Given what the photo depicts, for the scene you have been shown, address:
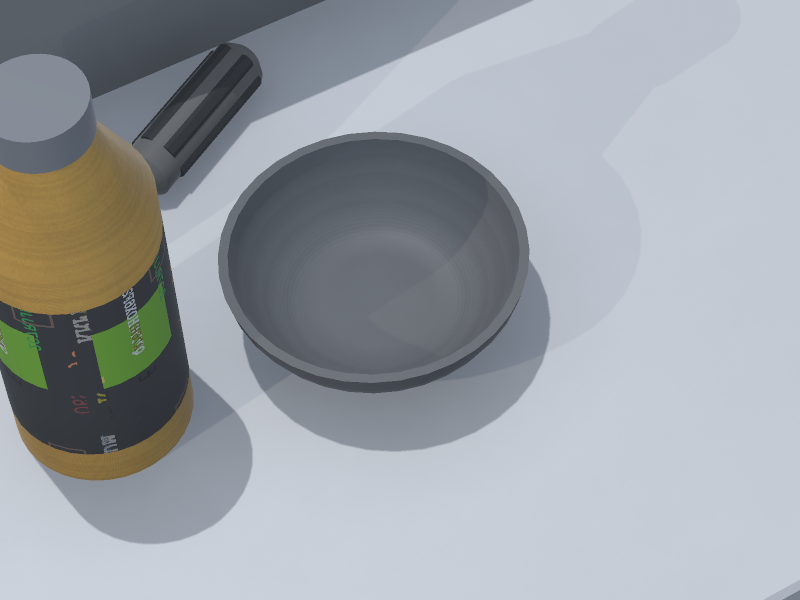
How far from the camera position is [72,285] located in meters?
0.669

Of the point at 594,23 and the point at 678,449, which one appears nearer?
the point at 678,449

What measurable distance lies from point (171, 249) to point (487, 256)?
4.04 inches

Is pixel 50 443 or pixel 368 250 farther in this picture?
pixel 368 250

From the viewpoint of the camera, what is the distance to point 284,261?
30.93 inches

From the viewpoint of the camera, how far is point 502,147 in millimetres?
819

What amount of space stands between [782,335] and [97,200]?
9.09 inches

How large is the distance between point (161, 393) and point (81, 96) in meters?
0.117

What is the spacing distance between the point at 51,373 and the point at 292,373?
9.3 centimetres

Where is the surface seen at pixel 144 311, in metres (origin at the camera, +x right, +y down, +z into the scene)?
(-0.071, 0.003, 0.696)

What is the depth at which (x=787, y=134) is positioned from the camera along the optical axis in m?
0.819

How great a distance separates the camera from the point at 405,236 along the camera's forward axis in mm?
794

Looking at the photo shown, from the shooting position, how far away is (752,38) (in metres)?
0.843

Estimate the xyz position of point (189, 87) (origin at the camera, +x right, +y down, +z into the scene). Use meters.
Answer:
(-0.069, -0.069, 0.813)

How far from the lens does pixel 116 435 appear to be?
0.731 metres

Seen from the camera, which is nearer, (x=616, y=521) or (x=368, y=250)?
(x=616, y=521)

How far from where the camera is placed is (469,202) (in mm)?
785
